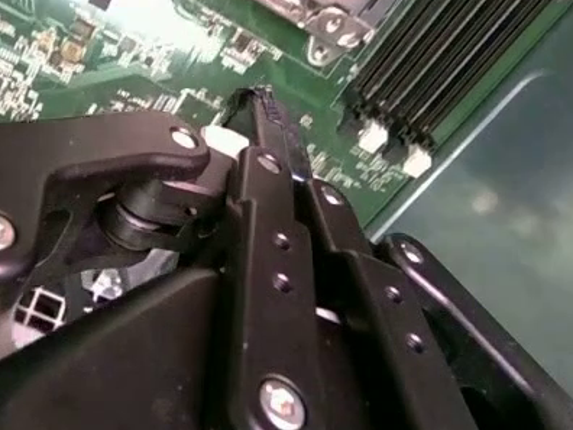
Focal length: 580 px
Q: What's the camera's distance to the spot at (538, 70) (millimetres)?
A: 206
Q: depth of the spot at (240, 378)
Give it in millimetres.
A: 68
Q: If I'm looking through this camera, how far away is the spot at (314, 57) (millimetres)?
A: 206
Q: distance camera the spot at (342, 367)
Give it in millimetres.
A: 91
